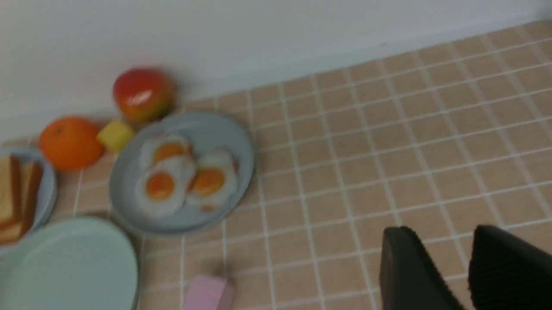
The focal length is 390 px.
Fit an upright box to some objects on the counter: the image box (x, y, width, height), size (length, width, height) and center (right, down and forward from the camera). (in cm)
1. yellow cube: [97, 120, 38, 34]; [3.9, 3.5, 3.4]; [-21.3, -2.0, 54.4] cm
2. gray plate: [109, 113, 146, 122]; [18.6, 17.1, 1.6]; [-11.8, 1.8, 50.4] cm

